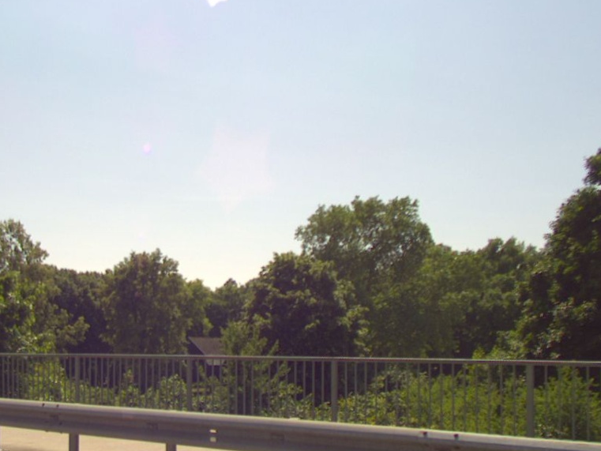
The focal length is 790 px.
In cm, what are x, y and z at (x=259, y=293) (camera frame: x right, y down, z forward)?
(-250, 400, 4825)

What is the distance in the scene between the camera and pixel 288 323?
46.1 metres

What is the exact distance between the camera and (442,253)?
8160cm

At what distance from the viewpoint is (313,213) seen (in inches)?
3135

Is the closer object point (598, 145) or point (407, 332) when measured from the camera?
point (598, 145)

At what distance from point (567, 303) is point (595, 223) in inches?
183

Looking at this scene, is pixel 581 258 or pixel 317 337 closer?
pixel 581 258

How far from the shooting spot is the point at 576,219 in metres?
36.4

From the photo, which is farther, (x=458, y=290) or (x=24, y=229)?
(x=458, y=290)

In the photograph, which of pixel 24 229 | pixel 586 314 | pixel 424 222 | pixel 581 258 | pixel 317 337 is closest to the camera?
pixel 586 314

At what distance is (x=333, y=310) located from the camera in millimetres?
46499

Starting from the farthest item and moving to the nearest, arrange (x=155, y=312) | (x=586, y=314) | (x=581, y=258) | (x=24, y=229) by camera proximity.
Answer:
(x=155, y=312), (x=24, y=229), (x=581, y=258), (x=586, y=314)

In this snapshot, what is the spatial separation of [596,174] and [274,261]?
760 inches

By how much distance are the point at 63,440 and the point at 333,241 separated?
221ft

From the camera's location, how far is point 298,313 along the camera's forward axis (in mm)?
45450

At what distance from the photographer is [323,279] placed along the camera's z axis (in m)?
47.2

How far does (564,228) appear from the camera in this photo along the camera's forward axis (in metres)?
37.1

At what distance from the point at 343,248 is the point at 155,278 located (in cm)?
1782

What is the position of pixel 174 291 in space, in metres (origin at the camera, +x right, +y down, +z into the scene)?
(-11.72, 5.87, 73.37)

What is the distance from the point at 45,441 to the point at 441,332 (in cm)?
6810

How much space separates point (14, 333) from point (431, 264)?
6171cm

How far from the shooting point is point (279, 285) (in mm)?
47914

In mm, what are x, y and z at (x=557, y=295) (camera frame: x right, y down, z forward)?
(10396, 3001, 35836)
